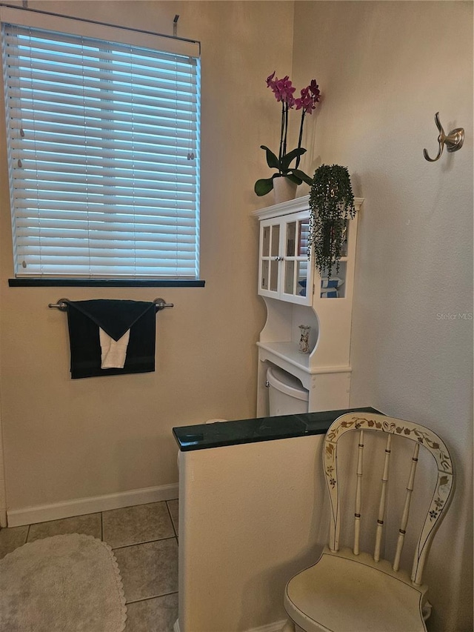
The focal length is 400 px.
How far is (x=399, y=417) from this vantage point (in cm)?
145

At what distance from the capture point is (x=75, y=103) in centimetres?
191

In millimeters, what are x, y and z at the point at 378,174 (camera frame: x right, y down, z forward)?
(539, -540, 1532)

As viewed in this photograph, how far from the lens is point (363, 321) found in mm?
1633

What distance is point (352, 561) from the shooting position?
4.29ft

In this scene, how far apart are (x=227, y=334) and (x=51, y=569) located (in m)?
1.37

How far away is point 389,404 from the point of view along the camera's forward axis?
1498mm

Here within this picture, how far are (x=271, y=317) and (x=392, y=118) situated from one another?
1164mm

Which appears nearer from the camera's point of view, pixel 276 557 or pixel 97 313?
pixel 276 557

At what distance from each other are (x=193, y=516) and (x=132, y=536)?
0.91m

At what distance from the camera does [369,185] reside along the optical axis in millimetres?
1580

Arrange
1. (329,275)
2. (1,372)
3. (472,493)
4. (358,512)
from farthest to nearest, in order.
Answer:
(1,372) > (329,275) > (358,512) > (472,493)

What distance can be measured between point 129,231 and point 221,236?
49cm

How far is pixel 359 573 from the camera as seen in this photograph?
1262mm

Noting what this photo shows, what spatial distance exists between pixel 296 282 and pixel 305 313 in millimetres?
414

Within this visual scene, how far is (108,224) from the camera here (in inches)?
80.5

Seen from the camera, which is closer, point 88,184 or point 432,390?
point 432,390

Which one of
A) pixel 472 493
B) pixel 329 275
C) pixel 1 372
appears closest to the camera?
pixel 472 493

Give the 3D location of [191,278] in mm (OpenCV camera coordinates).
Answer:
(-252, -205, 2221)

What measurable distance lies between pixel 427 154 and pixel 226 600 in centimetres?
161

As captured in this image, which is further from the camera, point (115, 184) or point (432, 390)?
point (115, 184)

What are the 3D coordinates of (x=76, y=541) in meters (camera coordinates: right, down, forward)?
(-0.77, 1.09, 1.94)

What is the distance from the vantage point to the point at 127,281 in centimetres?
207
